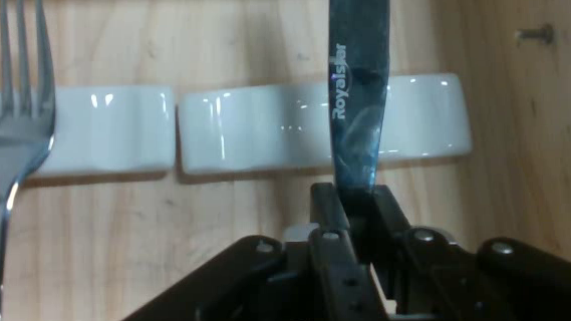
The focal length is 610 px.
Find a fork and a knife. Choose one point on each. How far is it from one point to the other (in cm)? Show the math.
Fork: pixel (15, 119), depth ≈ 22.8 cm
Knife: pixel (359, 48), depth ≈ 17.4 cm
Difference in the image plane ≈ 12.1 cm
Depth difference = 22.8 - 17.4 = 5.4 cm
Straight-line distance = √(difference in the image plane² + depth difference²) = √(12.1² + 5.4²) = 13.3 cm
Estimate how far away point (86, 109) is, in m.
0.235
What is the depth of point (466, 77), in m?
0.258
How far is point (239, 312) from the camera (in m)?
0.121
